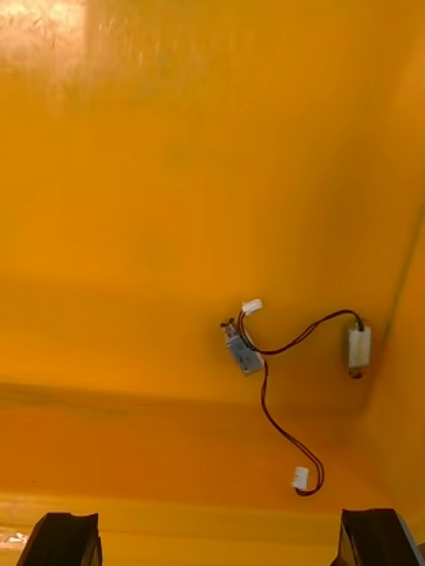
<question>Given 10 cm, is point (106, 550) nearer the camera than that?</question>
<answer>No</answer>
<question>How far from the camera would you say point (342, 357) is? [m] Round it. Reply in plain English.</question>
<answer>Along the camera's viewing axis, point (342, 357) is 0.26 m out.</answer>
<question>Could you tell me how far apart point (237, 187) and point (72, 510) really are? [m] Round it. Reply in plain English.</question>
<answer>The actual distance between point (237, 187) and point (72, 510) is close to 0.14 m.</answer>
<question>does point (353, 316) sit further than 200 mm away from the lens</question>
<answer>Yes</answer>
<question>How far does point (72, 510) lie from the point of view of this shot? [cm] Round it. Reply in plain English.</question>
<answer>Relative to the camera, point (72, 510) sits at a depth of 20 cm.</answer>
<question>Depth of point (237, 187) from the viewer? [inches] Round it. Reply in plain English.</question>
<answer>From the lens, point (237, 187) is about 9 in away.</answer>
